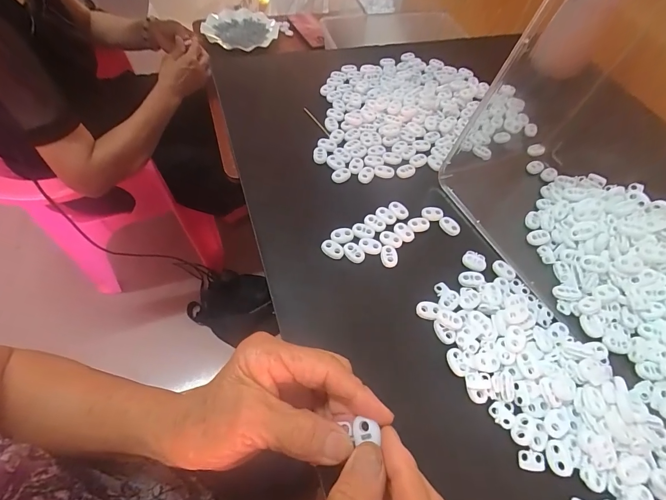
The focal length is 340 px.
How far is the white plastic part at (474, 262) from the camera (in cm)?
33.3
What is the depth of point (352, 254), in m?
0.323
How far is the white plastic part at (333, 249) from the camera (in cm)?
32.6
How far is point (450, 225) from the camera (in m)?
0.347
